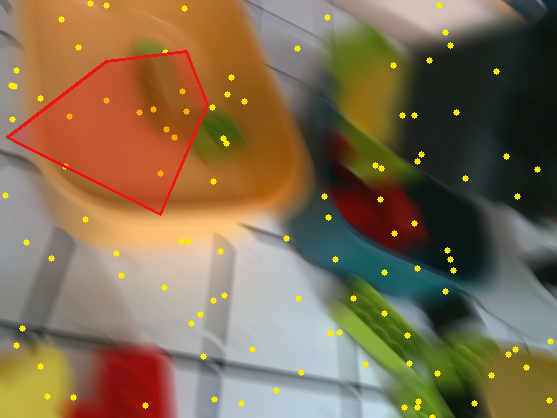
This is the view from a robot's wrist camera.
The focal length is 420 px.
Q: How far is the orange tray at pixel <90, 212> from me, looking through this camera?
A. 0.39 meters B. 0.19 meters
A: B. 0.19 meters
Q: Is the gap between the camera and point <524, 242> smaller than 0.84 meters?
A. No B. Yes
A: B. Yes
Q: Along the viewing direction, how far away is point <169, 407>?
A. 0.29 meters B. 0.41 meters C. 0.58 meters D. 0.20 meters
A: D. 0.20 meters
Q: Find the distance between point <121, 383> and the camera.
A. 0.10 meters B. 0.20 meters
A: B. 0.20 meters
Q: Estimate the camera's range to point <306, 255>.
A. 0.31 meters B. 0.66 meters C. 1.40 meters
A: A. 0.31 meters
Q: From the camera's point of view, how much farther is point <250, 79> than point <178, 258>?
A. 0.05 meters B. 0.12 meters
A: A. 0.05 meters
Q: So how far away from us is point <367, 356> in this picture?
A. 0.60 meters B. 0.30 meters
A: B. 0.30 meters
